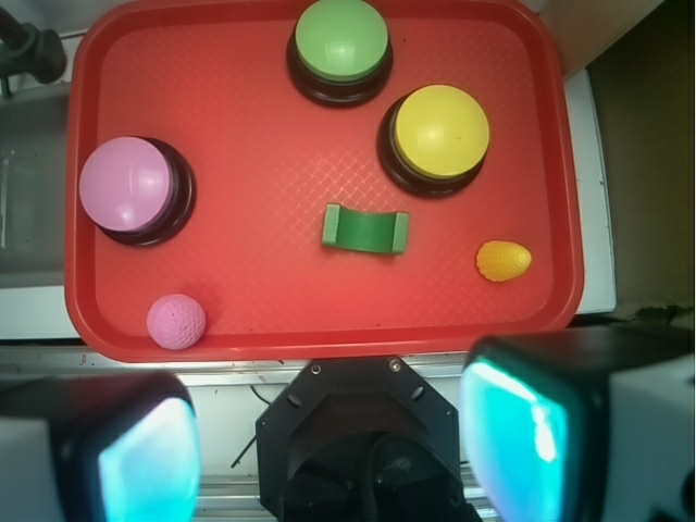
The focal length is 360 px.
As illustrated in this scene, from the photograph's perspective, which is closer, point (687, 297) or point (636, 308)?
point (687, 297)

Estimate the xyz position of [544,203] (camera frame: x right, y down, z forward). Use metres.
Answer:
(0.182, -0.053, 0.298)

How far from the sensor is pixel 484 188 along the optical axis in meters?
0.296

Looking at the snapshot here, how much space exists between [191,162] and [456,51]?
0.245 m

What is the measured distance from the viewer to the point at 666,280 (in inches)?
10.25

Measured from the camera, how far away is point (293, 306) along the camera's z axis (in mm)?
286

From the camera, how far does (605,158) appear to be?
0.313 meters

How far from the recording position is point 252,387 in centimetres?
28.7

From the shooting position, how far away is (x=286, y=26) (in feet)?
0.978

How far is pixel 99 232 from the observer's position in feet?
0.935

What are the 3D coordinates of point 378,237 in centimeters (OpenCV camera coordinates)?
(3.7, -2.2, 27.7)

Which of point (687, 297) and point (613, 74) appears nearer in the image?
point (687, 297)

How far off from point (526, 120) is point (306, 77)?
192 mm

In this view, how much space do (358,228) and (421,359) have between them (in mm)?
115

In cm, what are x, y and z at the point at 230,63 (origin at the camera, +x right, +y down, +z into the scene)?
(-8.5, -17.1, 29.5)

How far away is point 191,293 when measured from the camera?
0.284m

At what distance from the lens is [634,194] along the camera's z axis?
0.285 m

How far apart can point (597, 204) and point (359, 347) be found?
10.04 inches

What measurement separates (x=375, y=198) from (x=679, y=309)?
0.829 feet

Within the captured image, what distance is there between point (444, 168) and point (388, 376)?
6.29 inches

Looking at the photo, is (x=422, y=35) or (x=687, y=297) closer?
(x=687, y=297)
